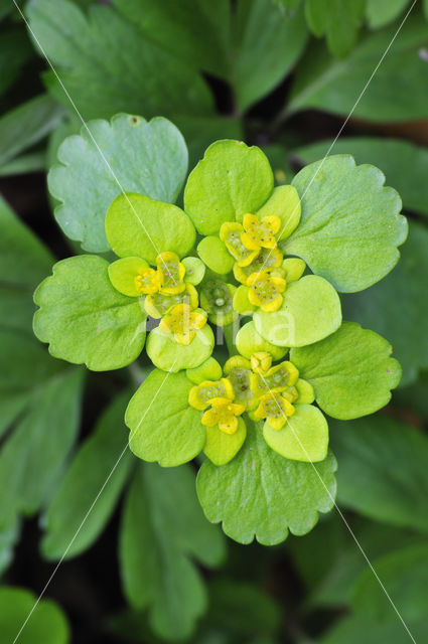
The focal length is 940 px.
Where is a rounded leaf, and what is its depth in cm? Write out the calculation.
Position in the image: (114, 171)
Edge pixels: (55, 212), (176, 128)
Apparent size = sqrt((176 - 55)^2 + (212 - 128)^2) = 147 px
Real size: about 1.7 cm
Depth = focal length * real size / apparent size = 940 * 1.7 / 147 = 10.9 cm
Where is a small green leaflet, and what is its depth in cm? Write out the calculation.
Position in the image: (166, 549)
Edge pixels: (156, 465), (174, 638)
Apparent size = sqrt((174 - 156)^2 + (638 - 465)^2) = 174 px
Real size: about 2.8 cm
Depth = focal length * real size / apparent size = 940 * 2.8 / 174 = 15.1 cm
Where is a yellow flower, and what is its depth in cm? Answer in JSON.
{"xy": [182, 322], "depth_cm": 9.9}
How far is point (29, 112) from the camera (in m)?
0.14
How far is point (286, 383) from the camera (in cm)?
10.1
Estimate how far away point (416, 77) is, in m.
0.15
